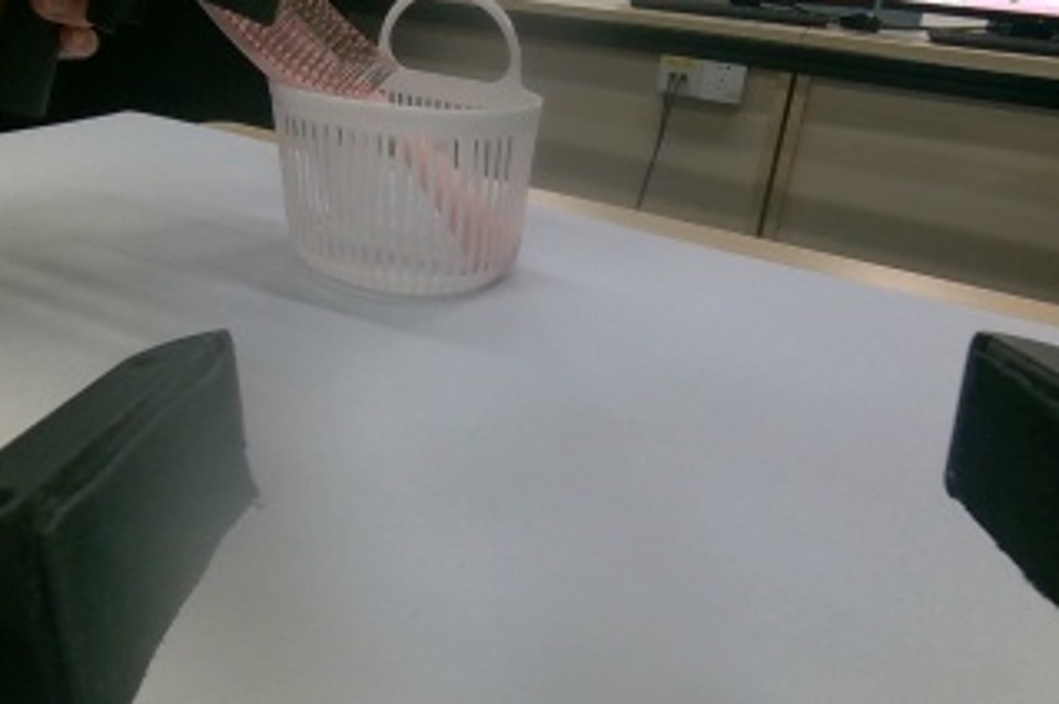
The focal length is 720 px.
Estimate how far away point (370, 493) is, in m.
0.23
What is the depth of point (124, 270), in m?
0.36
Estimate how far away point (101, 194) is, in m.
0.46
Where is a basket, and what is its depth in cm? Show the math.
Location: (406, 164)
Endpoints: (283, 159), (537, 127)
Apparent span = √((537 − 283)² + (159 − 127)²) = 256 px
True span ≈ 12.3 cm
Distance from the camera = focal length × true span ÷ apparent span = 720 × 12.3 ÷ 256 = 34.6 cm
